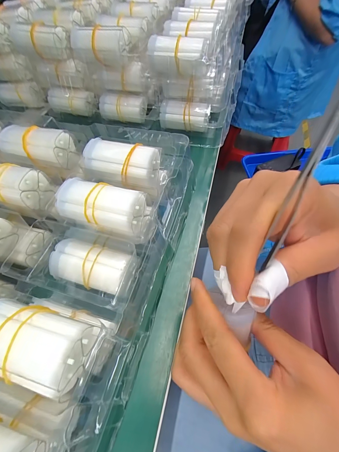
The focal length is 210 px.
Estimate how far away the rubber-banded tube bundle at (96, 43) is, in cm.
26.7
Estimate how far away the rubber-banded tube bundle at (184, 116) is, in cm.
29.6
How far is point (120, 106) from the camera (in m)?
0.30
